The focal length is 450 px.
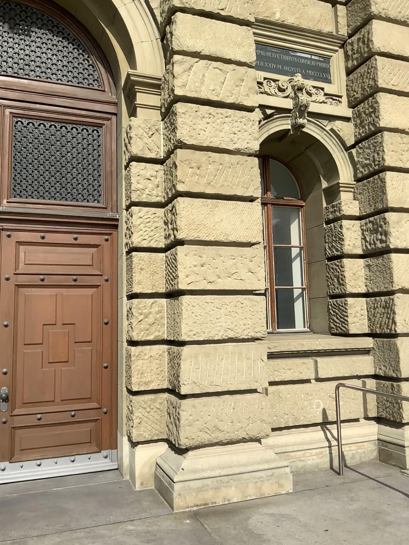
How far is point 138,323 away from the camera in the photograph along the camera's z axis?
4.87m

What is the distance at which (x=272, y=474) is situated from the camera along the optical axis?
4441mm

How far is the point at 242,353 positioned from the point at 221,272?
33.6 inches

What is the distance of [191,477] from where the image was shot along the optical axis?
412 cm

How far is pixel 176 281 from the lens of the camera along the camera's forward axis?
14.9ft

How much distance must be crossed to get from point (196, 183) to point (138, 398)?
2.32m

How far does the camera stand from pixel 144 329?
15.9 feet

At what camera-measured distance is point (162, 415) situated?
4.70 metres

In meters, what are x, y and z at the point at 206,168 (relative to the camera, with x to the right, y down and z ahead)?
(0.03, -1.04, 4.80)

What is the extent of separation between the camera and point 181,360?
14.8 feet

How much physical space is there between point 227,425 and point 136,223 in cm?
232

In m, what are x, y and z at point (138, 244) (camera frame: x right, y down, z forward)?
(-0.71, -0.24, 4.91)

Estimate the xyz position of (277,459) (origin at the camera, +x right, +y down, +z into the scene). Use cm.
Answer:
(73, 193, 453)

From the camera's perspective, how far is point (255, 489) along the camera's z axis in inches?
171

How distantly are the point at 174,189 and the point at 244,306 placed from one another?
141cm

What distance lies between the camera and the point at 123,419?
15.6 feet
